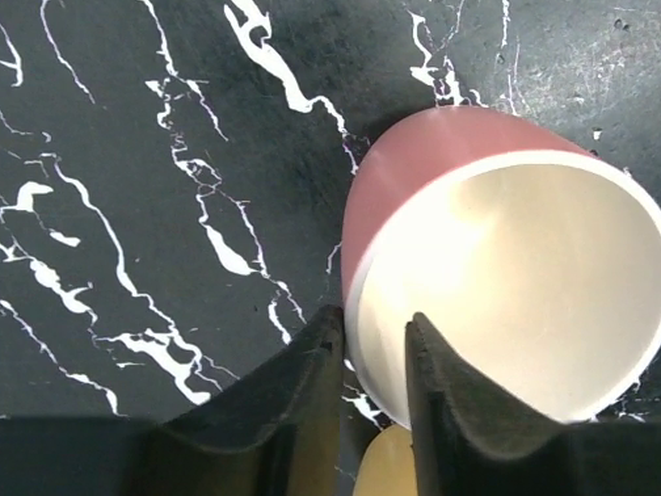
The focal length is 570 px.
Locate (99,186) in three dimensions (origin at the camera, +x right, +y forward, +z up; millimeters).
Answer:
(-89, 228, 24)

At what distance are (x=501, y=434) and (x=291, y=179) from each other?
0.169 metres

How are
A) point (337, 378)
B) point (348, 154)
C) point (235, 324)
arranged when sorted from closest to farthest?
point (337, 378) → point (348, 154) → point (235, 324)

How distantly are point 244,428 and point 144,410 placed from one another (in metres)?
0.219

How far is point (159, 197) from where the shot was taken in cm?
22.9

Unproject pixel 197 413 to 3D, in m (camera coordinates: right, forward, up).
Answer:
(-0.018, 0.081, -0.023)

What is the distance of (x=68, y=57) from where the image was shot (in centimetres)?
20.8

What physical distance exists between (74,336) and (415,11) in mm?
195

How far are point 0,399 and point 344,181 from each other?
187 mm

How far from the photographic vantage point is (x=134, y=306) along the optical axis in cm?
25.0

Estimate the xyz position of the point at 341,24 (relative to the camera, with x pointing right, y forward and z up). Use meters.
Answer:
(0.004, 0.202, 0.080)

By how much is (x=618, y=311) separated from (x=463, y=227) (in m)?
0.071

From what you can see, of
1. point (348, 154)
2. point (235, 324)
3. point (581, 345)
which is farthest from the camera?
point (235, 324)

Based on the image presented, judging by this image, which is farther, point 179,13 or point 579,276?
point 179,13

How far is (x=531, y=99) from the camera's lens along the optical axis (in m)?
0.212

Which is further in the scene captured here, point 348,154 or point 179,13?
point 348,154

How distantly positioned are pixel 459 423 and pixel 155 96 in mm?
179

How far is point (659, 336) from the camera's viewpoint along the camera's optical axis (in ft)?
0.448

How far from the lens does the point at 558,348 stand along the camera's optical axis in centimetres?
16.5

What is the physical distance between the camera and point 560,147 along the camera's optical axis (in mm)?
122

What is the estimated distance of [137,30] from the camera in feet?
0.668

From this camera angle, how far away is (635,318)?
5.62 inches

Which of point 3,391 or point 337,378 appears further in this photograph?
point 3,391
